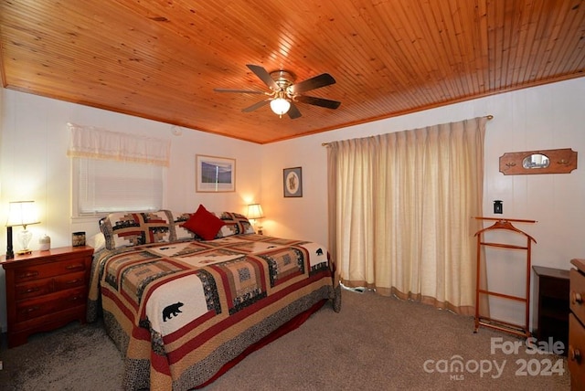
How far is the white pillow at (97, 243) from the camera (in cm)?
285.7
